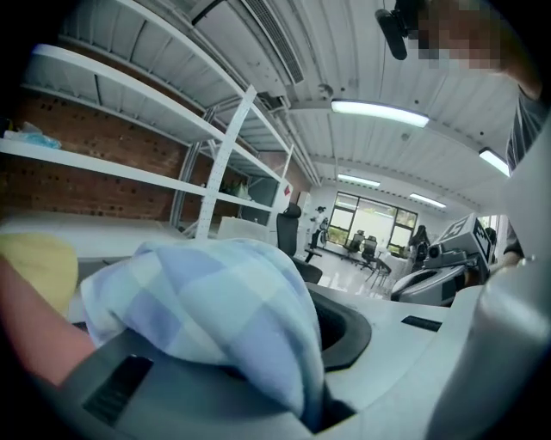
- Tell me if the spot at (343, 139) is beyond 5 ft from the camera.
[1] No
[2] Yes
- [2]
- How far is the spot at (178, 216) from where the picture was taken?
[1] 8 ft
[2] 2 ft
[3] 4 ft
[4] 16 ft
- [3]
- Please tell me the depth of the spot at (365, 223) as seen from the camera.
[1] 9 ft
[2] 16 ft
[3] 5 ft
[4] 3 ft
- [2]
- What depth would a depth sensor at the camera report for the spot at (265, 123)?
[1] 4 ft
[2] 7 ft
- [1]
